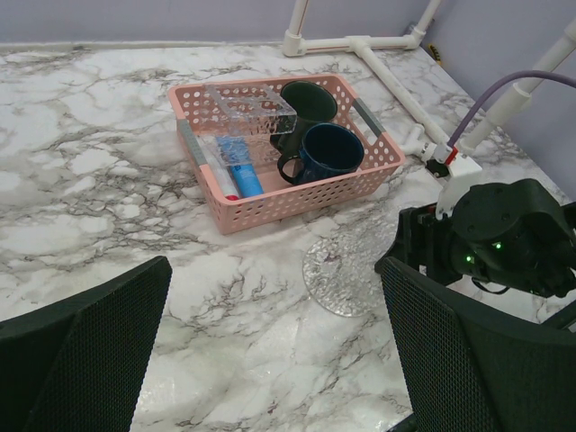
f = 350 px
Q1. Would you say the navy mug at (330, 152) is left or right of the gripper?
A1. right

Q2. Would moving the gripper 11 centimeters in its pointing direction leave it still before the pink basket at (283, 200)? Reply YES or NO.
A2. YES

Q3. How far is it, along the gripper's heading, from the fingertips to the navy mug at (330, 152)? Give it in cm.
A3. 34.2

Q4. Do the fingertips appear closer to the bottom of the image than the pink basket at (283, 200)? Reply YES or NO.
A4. YES

